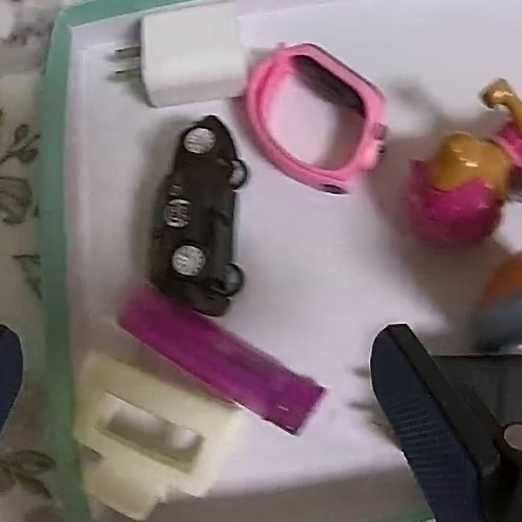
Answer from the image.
Input: What depth would a depth sensor at the camera report for the black toy car, in cm?
Output: Roughly 16.8 centimeters.
Input: I'd like to know the width of the black toy car. Use cm.
Output: Roughly 3.0 centimeters.
Input: In the real world, how long is the black toy car, in cm?
Output: Roughly 6.7 centimeters.
